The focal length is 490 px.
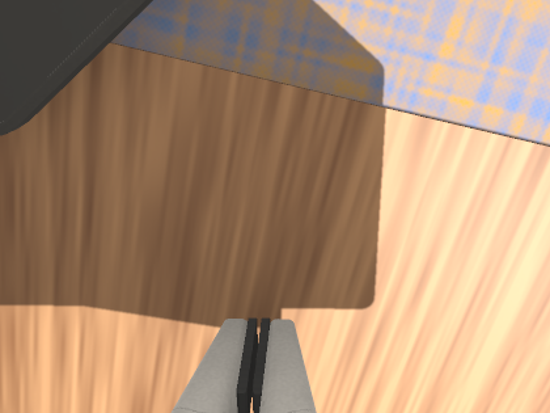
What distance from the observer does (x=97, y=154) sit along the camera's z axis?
0.356ft

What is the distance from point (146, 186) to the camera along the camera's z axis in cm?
11.1

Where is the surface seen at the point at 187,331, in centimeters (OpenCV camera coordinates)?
(-2.2, 3.2, 12.6)

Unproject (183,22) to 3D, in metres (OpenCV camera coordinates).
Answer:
(-0.018, -0.036, 0.098)

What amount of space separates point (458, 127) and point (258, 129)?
4.2 cm

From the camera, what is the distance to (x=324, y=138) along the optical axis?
0.10 metres

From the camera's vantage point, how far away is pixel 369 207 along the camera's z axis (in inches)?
4.32

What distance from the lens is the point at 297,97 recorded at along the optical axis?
0.332 ft

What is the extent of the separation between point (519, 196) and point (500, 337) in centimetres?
3.9

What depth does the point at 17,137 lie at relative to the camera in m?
0.11

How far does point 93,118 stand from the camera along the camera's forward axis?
0.346 feet

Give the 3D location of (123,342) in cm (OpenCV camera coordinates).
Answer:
(-3.9, 3.5, 12.8)

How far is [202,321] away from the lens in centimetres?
12.4

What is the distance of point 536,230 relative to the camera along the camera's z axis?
0.11 metres
